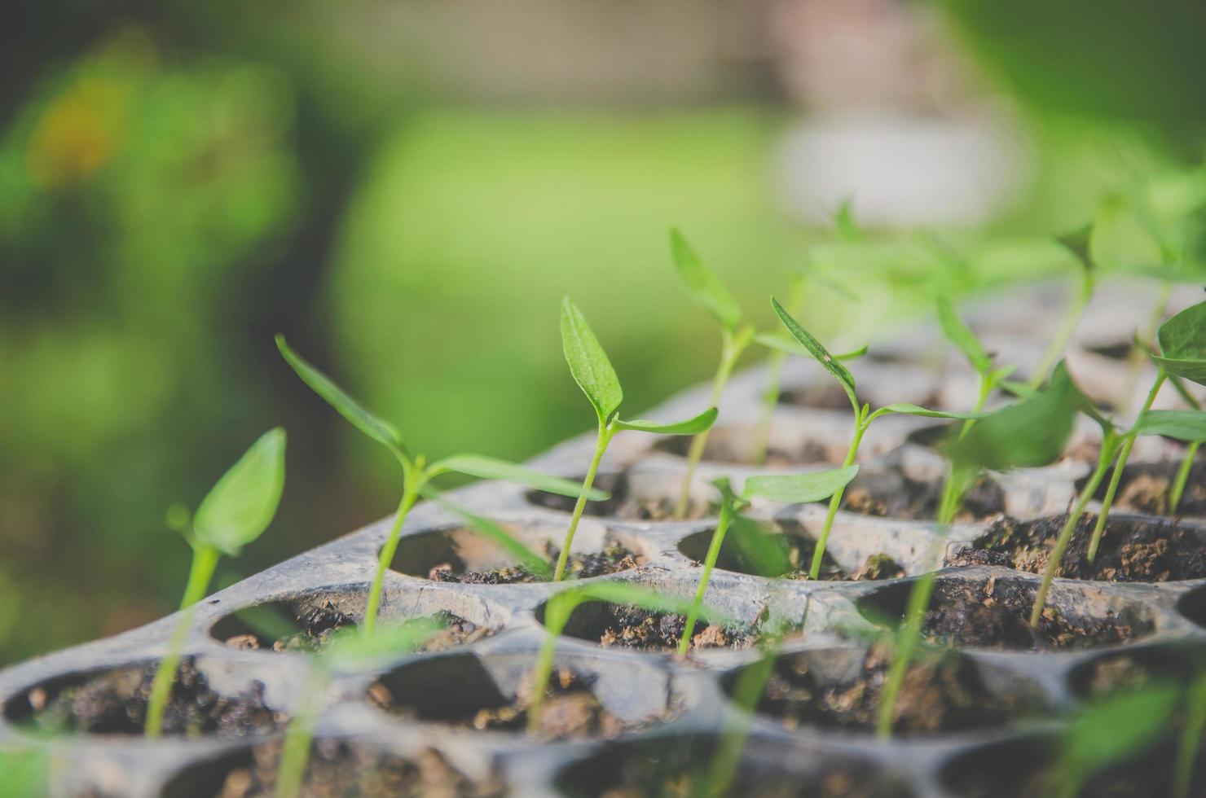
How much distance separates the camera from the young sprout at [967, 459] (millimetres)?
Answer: 224 millimeters
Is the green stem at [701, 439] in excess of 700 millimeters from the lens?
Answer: no
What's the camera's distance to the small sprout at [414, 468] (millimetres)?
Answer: 247 millimeters
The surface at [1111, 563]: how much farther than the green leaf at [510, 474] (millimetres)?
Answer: 72 millimeters
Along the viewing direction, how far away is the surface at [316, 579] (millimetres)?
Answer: 287 millimeters
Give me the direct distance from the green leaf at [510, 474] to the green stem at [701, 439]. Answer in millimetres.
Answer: 117 millimeters
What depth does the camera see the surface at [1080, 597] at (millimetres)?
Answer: 282 millimeters
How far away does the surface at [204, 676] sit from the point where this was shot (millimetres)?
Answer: 253 millimeters
